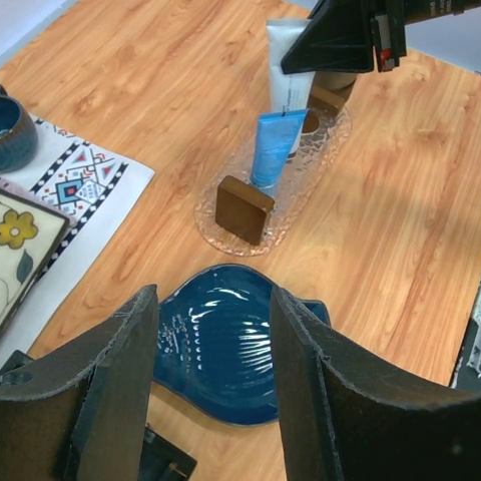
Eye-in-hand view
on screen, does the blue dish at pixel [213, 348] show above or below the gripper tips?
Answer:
below
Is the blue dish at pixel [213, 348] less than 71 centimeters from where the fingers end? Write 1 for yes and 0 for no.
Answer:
1
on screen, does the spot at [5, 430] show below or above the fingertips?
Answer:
below
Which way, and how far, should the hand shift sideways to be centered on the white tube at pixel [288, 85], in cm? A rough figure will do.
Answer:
7 centimeters to the right
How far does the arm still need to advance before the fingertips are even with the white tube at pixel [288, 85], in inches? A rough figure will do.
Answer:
11 inches
